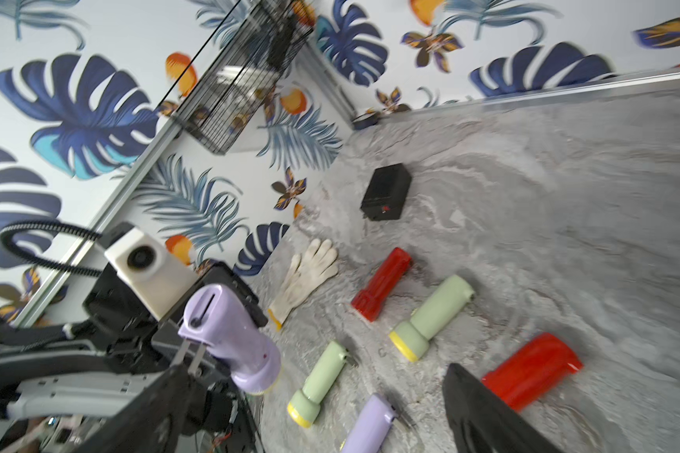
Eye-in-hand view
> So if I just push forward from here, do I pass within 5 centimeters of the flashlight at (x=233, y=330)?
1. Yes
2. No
2.
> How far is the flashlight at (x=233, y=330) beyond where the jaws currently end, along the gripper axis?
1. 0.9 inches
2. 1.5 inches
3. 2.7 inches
3.
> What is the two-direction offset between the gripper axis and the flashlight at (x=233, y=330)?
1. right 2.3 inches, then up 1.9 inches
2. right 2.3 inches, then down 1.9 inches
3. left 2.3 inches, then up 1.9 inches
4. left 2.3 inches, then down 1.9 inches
4.
